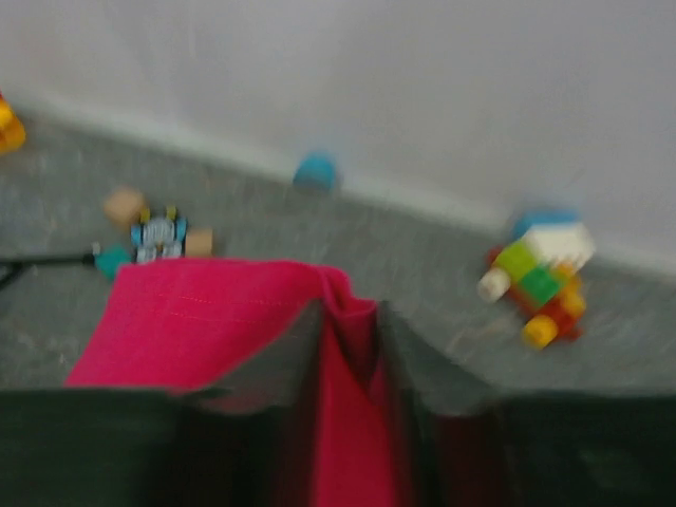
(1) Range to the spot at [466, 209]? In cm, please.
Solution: 51 centimeters
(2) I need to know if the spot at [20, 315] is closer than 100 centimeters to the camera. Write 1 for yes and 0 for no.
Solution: 1
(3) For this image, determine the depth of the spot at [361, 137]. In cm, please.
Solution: 50 centimeters
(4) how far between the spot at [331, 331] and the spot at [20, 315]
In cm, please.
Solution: 38 centimeters
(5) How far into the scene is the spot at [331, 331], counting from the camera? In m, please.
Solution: 0.12 meters
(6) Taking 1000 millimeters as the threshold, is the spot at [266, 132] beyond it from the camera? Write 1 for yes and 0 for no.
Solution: 0
